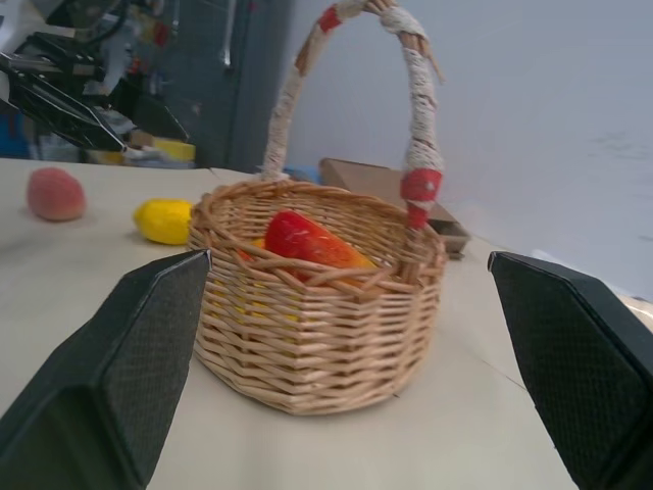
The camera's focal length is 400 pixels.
Question: How far is the pink peach at (55,194) to point (321,358) in mm? No need to be exact.
Answer: Approximately 377 millimeters.

Question: How far from the camera would you say the pink peach at (55,194) is in mm? No need to be exact.
Answer: Approximately 443 millimeters.

Question: Estimate how far from the lens point (212,341) is. (in mm) No need to be exact.
Answer: Approximately 275 millimeters.

Question: How far does the camera sit from point (267,368) in mm? No need to be exact.
Answer: Approximately 250 millimeters.

Question: What distance separates point (321,358) from the camera in mm? No need to be exact.
Answer: Approximately 244 millimeters.

Question: Is point (339,279) further back in the scene than point (95,65)? Return a boolean.
Answer: False

Question: distance from camera to point (293,268) in mm? No need to be exact.
Answer: Approximately 233 millimeters.

Question: Depth estimate for point (35,37), please. (in mm) No need to be exact.
Answer: Approximately 240 millimeters.

